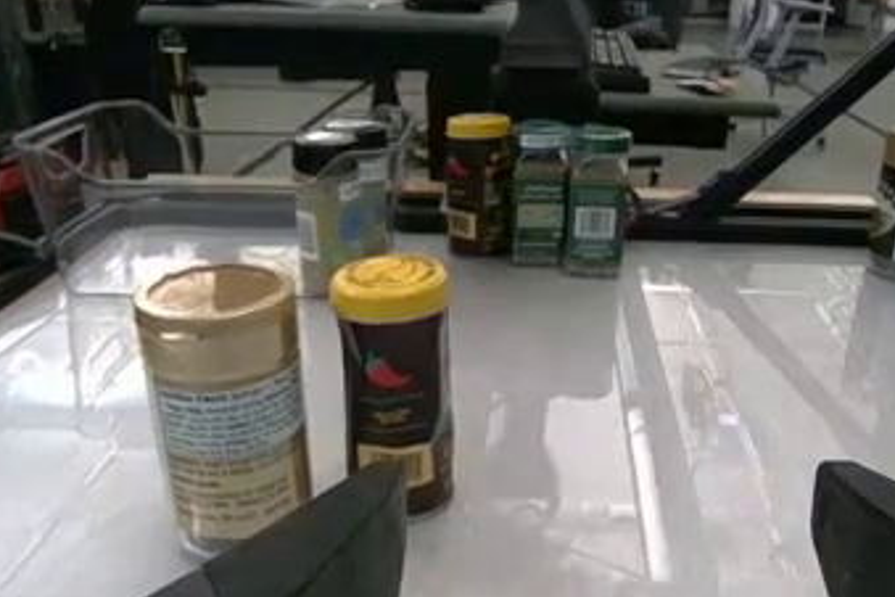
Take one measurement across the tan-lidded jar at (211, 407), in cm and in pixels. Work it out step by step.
Real span ≈ 5.4 cm
Edge pixels: (156, 419), (301, 390)
Span in the image = √((301 − 156)² + (419 − 390)²) = 148 px
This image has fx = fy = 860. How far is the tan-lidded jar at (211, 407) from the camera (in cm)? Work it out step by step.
Distance from the camera = focal length × real span / span in the image = 860 × 5.4 / 148 = 31.4 cm
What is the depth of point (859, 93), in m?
0.693
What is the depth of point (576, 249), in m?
0.657
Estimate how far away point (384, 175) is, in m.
0.616
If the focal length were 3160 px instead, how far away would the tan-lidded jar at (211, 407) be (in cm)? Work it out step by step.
Distance from the camera = focal length × real span / span in the image = 3160 × 5.4 / 148 = 115.3 cm
